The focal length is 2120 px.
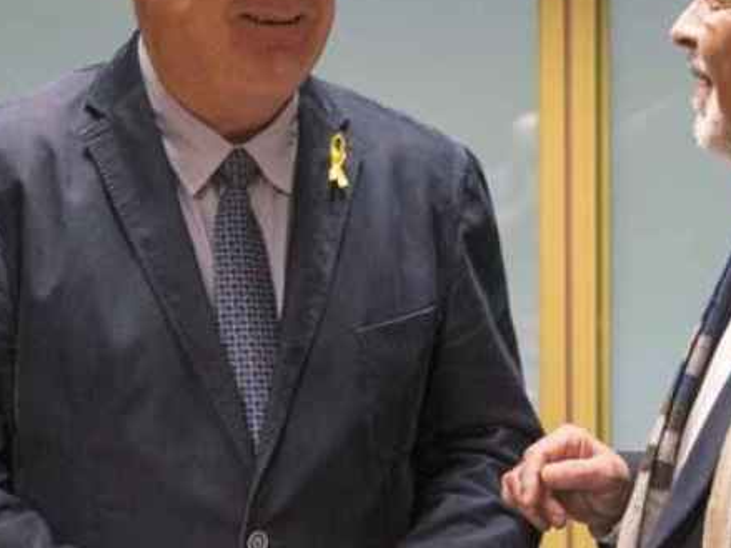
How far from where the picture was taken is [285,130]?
2.38 metres

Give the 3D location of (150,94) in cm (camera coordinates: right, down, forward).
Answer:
(-24, -20, 237)

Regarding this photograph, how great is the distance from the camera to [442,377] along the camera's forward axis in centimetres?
242

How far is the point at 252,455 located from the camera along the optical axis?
2.26 meters

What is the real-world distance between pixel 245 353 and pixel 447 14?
2.20m

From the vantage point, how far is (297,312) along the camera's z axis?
2286 millimetres

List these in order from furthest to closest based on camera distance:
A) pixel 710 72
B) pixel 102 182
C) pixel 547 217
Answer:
pixel 547 217 → pixel 102 182 → pixel 710 72

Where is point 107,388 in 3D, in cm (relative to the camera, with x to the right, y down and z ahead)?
(-27, 12, 225)

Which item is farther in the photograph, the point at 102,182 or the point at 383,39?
the point at 383,39

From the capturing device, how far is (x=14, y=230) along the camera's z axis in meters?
2.27

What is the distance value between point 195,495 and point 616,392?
2.18 meters

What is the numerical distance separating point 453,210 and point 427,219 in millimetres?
39

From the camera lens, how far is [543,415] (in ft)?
14.1

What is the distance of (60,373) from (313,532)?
0.32 meters

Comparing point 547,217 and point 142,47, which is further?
point 547,217

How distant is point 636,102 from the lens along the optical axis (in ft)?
14.0

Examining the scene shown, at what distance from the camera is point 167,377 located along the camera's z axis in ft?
7.37

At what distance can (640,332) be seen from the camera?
430cm

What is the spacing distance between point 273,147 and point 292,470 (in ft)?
1.19

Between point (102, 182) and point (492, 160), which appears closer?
point (102, 182)

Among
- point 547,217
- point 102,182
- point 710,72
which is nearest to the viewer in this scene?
point 710,72

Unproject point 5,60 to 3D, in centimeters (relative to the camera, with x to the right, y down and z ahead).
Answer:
(-77, -46, 464)

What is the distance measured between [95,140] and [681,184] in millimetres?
2151
